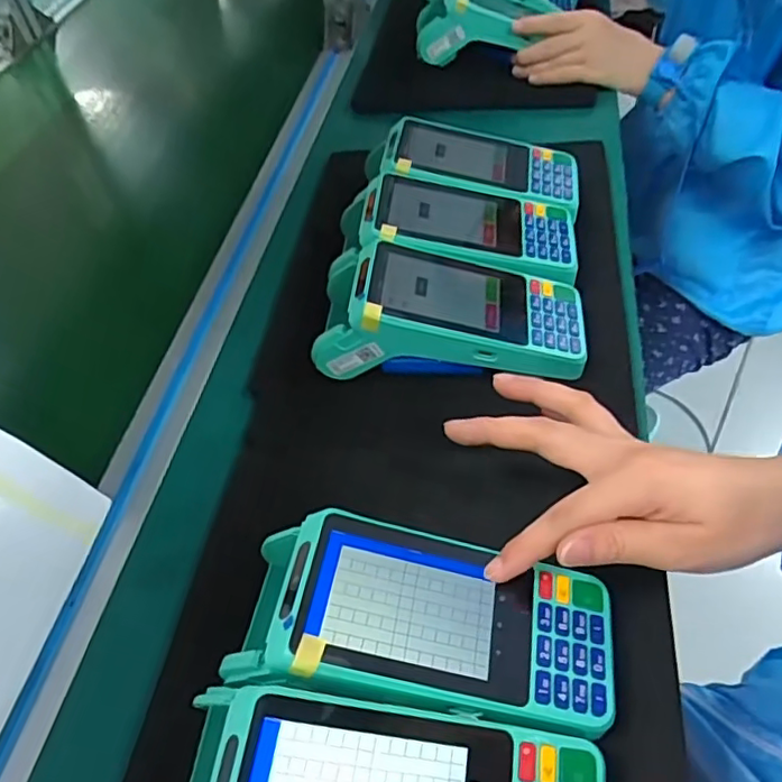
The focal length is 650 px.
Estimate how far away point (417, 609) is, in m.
0.27
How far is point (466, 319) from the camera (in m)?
0.39
